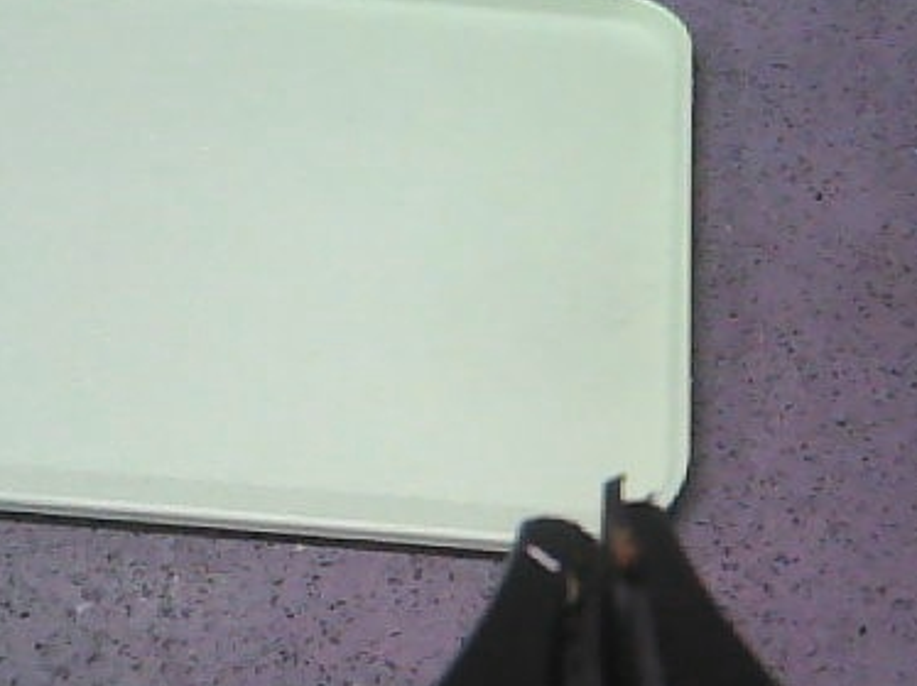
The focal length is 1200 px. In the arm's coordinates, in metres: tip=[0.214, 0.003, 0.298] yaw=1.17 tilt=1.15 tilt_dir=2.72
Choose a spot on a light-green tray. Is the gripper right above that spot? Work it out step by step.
Light-green tray: at (185, 241)
Spot straight below the gripper: below the picture
Gap right in the picture ~ -0.130 m
Gap up in the picture ~ 0.235 m
Picture right, in the arm's axes = (cos(yaw), sin(yaw)) = (cos(1.17), sin(1.17)) = (0.390, 0.921)
Picture up, in the arm's axes = (-sin(yaw), cos(yaw)) = (-0.921, 0.390)
Move = gap right * picture right + gap up * picture up = -0.130 * (0.390, 0.921) + 0.235 * (-0.921, 0.390) = (-0.267, -0.028) m
Target = tip + move = (0.214, 0.003) + (-0.267, -0.028) = (-0.053, -0.025) m
Length of the move = sqrt((-0.267)**2 + (-0.028)**2) = 0.268 m
Lined up (within 0.02 m)? 0.268 >= 0.02, so no
